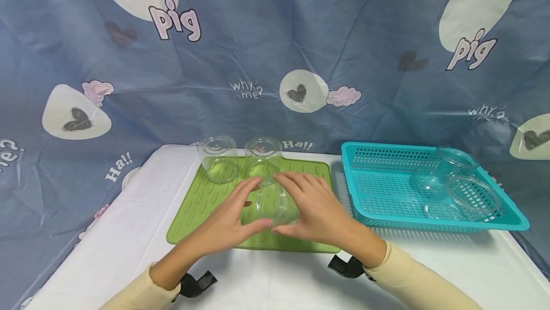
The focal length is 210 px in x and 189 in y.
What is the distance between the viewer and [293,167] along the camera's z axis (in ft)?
2.12

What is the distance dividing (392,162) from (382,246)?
38.1 cm

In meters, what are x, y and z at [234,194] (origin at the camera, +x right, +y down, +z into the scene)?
(-0.075, 0.072, 0.336)

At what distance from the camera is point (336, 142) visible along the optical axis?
0.66 meters

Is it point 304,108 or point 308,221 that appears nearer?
point 308,221

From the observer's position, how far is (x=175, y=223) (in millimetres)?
485

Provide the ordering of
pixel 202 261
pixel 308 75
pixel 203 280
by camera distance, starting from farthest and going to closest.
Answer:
pixel 308 75 → pixel 202 261 → pixel 203 280

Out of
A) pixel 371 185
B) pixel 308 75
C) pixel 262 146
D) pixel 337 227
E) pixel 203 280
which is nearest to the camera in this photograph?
pixel 337 227

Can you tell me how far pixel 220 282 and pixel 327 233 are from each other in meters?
0.26

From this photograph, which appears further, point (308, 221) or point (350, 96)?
point (350, 96)

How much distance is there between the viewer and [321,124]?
587 mm

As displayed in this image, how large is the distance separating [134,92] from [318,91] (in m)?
0.46

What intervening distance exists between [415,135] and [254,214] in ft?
1.75

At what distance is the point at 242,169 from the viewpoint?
621 mm

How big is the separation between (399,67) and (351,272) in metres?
0.45

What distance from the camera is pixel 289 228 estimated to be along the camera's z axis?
1.073 feet

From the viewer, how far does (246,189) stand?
1.121 feet

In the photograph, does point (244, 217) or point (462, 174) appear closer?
point (244, 217)

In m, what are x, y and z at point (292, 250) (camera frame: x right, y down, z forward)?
(0.027, 0.237, 0.460)

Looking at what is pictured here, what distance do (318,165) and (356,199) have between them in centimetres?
16.2

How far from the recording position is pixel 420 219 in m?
0.52

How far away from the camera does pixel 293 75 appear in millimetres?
484

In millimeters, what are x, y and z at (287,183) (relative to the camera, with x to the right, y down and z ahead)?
(12, 51, 325)
